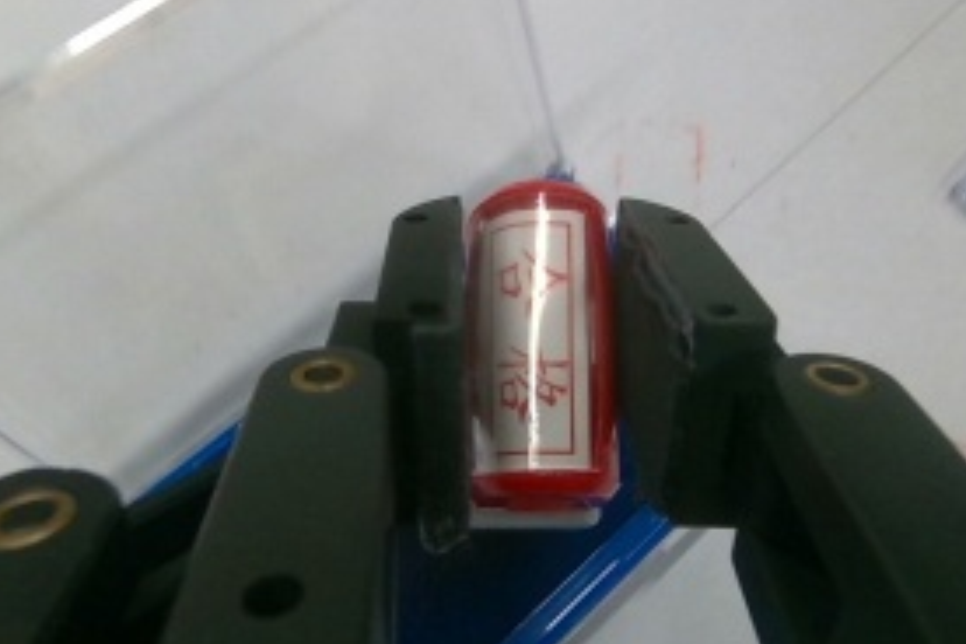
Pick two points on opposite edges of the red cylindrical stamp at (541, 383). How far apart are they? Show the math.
True size ≈ 4.6 cm
Edges: (534, 184), (546, 509)
Apparent size = √((546 - 534)² + (509 - 184)²) = 325 px
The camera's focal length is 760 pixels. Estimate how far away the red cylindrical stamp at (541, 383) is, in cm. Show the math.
Depth = focal length × true size / apparent size = 760 × 4.6 / 325 = 10.8 cm
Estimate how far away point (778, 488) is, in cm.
7.8
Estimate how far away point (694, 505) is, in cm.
9.0
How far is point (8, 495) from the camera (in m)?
0.06
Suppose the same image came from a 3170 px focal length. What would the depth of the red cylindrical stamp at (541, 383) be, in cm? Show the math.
Depth = focal length × true size / apparent size = 3170 × 4.6 / 325 = 44.9 cm
